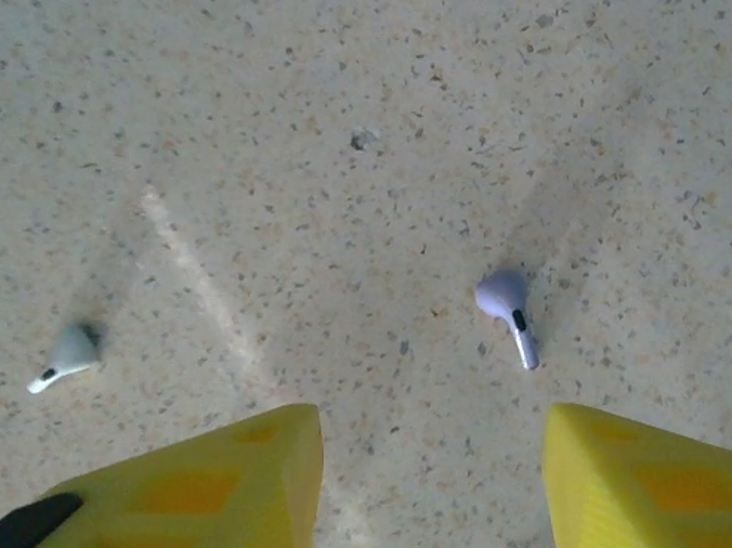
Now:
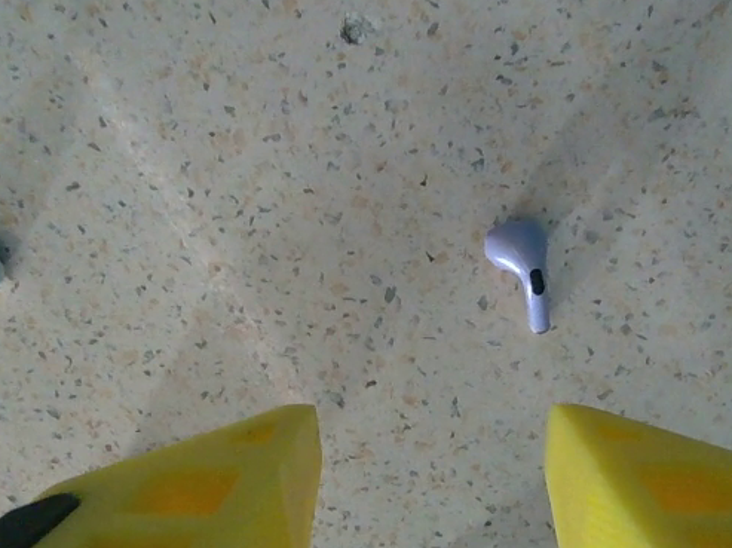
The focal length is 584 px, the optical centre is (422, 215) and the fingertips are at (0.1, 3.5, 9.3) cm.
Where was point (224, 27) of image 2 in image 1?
[264, 146]
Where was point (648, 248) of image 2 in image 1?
[612, 289]
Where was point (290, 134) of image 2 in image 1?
[316, 223]
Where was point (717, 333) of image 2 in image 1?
[685, 358]
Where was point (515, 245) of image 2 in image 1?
[498, 291]
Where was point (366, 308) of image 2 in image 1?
[385, 361]
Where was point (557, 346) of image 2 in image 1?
[549, 382]
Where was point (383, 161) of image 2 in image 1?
[390, 237]
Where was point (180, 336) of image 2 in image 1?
[233, 399]
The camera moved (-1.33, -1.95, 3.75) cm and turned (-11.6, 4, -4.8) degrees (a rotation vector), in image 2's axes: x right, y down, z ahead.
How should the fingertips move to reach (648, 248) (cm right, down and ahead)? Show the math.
Match in image 1: (612, 289)
Lens distortion: small
Corrected for the turn = (612, 289) rotated by (11.6, -4, 4.8) degrees = (565, 184)
Shift in x = 565 - 648 = -83 px
Pixels from centre = 565 - 422 = 143 px
Depth = (focal length × move right - pixels from centre × move ahead) / shift = (584 × (-1.33) - 143 × 3.75) / (-83) = (-776.72 - 536.25) / (-83) = -1312.97 / (-83) = 15.8 cm
Right of the camera = (x - centre x) × depth / focal length = (648 - 422) × 15.8 / 584 = 6.1 cm
Down from the camera = (y - centre y) × depth / focal length = (248 - 215) × 15.8 / 584 = 0.9 cm
From the fingertips = (right, down, depth) - fingertips = (6.1, 0.9, 15.8) - (0.1, 3.5, 9.3) = (6.0, -2.6, 6.5) cm
Would the fingertips close on that exact spot? no
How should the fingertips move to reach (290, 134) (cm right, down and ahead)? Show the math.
Match in image 1: (316, 223)
Lens distortion: small
Corrected for the turn = (316, 223) rotated by (11.6, -4, 4.8) degrees = (275, 92)
Shift in y = 92 - 134 = -42 px
Pixels from centre = 92 - 215 = -123 px
Depth = (focal length × move down - pixels from centre × move ahead) / shift = (584 × (-1.95) - (-123) × 3.75) / (-42) = (-1138.8 - (-461.25)) / (-42) = -677.55 / (-42) = 16.1 cm
Right of the camera = (x - centre x) × depth / focal length = (290 - 422) × 16.1 / 584 = -3.6 cm
Down from the camera = (y - centre y) × depth / focal length = (134 - 215) × 16.1 / 584 = -2.2 cm
From the fingertips = (right, down, depth) - fingertips = (-3.6, -2.2, 16.1) - (0.1, 3.5, 9.3) = (-3.7, -5.7, 6.8) cm
Would the fingertips close on that exact spot? no
